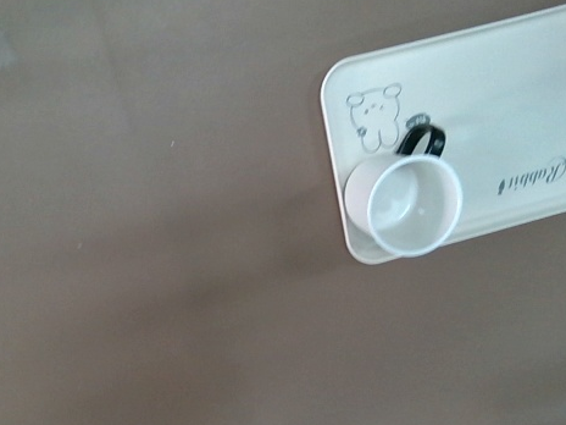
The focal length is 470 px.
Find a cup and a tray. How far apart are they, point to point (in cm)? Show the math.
Cup: pixel (411, 208), depth ≈ 53.1 cm
Tray: pixel (515, 97), depth ≈ 50.8 cm
Offset in the image plane ≈ 15.8 cm
Depth offset = 53.1 − 50.8 = 2.3 cm
Total distance = √(offset in the image plane² + depth offset²) = √(15.8² + 2.3²) = 16.0 cm
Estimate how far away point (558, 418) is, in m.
0.649
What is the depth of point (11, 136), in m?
0.454
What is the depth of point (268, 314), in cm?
54.5
